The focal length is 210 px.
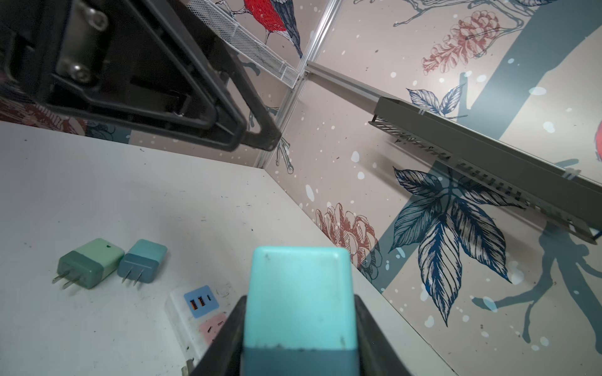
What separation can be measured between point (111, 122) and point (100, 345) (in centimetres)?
24.6

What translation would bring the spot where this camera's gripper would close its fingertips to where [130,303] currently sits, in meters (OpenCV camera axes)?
(-0.204, 0.084, 0.161)

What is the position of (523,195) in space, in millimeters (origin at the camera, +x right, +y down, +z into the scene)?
(356, 16, 336)

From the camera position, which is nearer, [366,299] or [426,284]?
[366,299]

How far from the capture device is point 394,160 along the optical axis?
0.61 m

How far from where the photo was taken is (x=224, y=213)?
49.6 cm

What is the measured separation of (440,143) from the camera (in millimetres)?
401

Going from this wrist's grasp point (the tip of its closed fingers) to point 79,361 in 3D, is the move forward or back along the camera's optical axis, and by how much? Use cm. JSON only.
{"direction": "forward", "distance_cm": 10.3}

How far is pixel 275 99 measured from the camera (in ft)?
2.69

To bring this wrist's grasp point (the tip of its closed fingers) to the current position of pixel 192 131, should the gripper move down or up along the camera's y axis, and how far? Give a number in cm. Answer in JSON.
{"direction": "up", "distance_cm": 7.3}

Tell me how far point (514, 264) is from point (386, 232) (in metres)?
0.26

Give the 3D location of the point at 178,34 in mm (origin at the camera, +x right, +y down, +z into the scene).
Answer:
(-48, -56, 83)

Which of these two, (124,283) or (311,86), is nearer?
(124,283)

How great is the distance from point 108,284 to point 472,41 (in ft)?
2.76

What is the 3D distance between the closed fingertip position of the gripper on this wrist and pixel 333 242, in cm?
62.7

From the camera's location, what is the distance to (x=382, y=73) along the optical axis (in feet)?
2.13

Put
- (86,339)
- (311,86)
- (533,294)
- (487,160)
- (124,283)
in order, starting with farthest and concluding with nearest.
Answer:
(311,86), (533,294), (487,160), (124,283), (86,339)

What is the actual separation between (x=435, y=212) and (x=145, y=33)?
62.1 centimetres

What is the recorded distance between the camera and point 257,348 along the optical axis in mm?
70

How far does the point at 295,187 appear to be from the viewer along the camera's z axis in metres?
0.82

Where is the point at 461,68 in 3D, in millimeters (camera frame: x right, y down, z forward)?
(405, -274, 531)

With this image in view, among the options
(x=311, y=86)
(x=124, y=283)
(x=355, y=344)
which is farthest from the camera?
(x=311, y=86)

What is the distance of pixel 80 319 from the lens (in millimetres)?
221

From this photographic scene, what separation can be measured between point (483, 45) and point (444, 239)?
0.45 m

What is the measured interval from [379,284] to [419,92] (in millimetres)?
516

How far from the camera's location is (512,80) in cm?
47.1

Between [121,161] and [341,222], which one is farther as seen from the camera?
[341,222]
